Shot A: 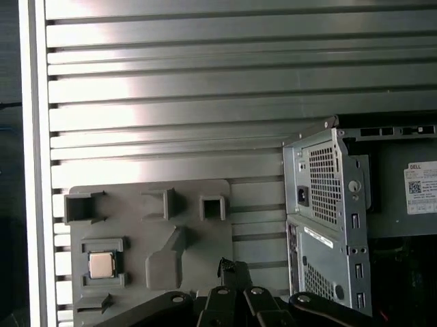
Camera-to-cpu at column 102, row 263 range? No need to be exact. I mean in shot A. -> Its depth is about 350 millimetres.
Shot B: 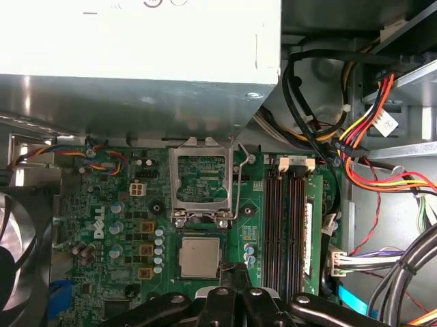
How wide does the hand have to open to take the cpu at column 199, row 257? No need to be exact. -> It measures about 34 millimetres.
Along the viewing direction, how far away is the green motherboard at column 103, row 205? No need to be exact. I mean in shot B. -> It's 223 millimetres away.
